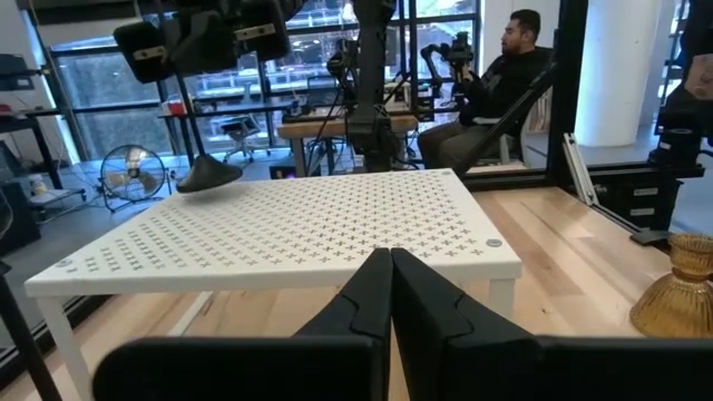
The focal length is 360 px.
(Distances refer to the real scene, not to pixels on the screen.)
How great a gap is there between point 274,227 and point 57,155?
18.494 feet

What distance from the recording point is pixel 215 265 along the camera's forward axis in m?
0.249

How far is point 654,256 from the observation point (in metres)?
0.472

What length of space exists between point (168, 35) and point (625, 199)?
876 mm

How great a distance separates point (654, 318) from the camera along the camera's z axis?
0.342m

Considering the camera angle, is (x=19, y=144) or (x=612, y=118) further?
(x=19, y=144)

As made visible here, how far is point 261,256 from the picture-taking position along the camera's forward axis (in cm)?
25.6

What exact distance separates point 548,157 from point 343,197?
1.914 ft

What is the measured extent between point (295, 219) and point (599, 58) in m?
4.046

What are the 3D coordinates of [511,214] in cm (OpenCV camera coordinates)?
(27.6, 1.7, 65.0)

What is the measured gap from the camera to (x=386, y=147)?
748 mm

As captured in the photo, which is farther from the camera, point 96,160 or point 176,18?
point 96,160

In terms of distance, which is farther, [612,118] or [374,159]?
[612,118]

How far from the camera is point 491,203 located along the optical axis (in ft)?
2.342

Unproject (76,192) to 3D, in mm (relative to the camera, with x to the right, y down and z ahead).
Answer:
(-3253, -149, 4112)

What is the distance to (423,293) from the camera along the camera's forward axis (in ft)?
0.247

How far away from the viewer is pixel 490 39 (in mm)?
3510
